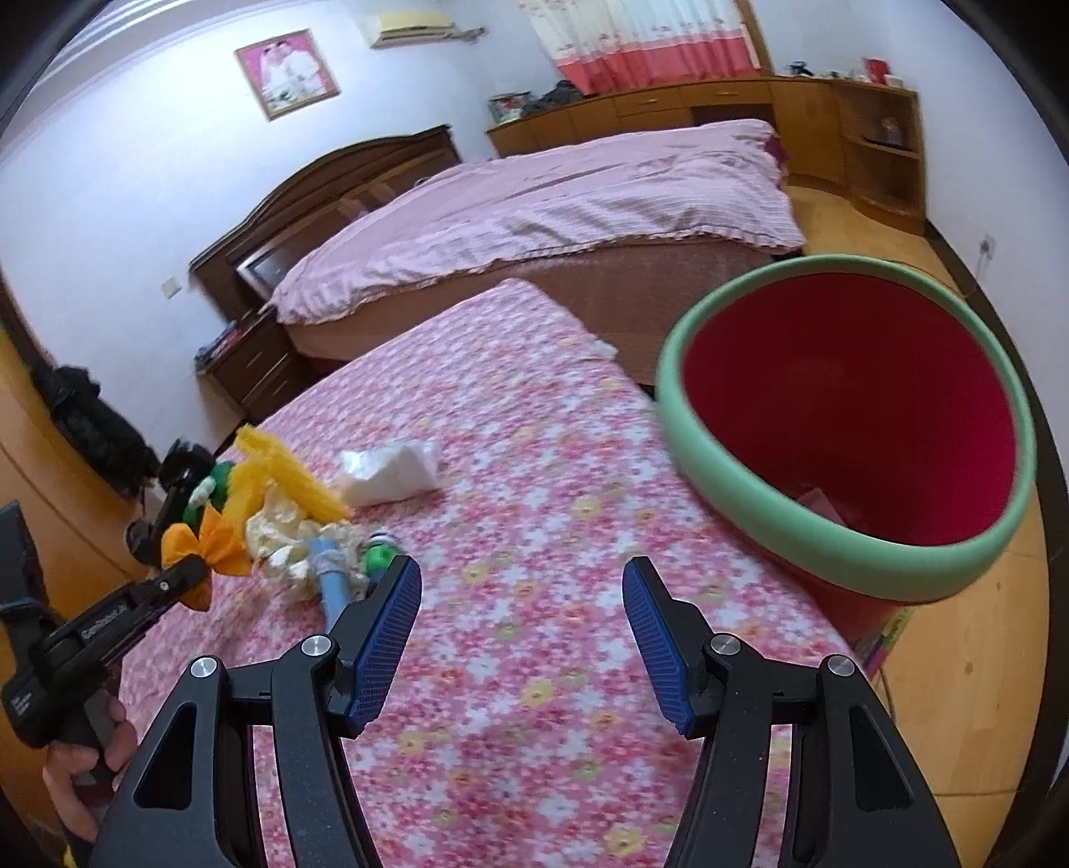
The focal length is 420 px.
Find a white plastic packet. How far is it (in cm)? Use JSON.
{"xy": [399, 471], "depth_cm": 22.8}
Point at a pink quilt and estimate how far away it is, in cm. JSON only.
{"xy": [710, 179], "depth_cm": 60.2}
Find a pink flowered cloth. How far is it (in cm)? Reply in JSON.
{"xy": [521, 740], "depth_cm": 12.9}
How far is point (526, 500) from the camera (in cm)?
20.9
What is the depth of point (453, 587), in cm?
19.0
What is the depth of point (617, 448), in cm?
20.6
